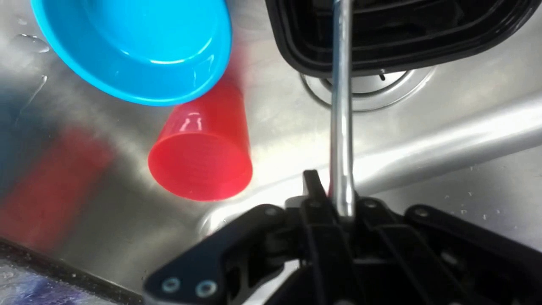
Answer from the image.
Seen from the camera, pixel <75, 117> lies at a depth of 0.276 m.
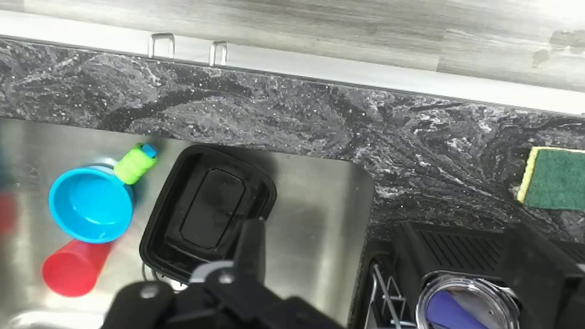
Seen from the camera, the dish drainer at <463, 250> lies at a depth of 0.425 m.
